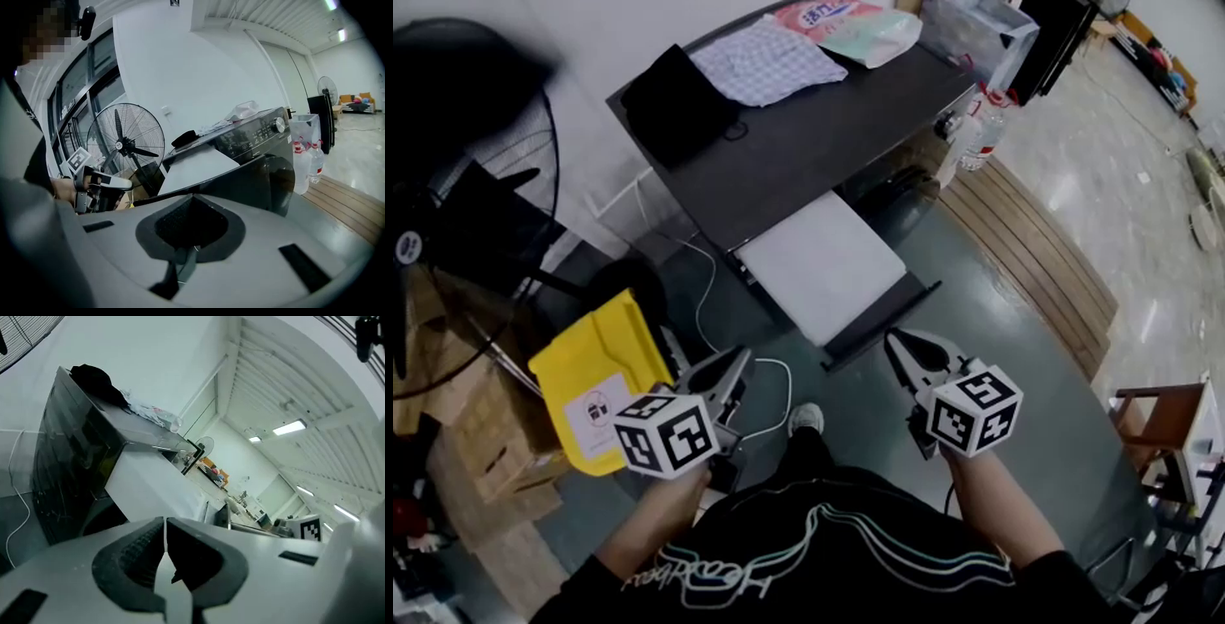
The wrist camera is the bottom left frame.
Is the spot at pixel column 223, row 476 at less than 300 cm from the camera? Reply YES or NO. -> NO
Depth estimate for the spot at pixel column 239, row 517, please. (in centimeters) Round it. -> About 447 cm
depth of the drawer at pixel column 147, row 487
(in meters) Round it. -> About 0.19 m
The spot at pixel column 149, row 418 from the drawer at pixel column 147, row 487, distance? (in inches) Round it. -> About 14 in
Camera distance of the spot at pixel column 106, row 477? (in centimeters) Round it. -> About 18 cm
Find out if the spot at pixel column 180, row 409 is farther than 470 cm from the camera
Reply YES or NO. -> NO
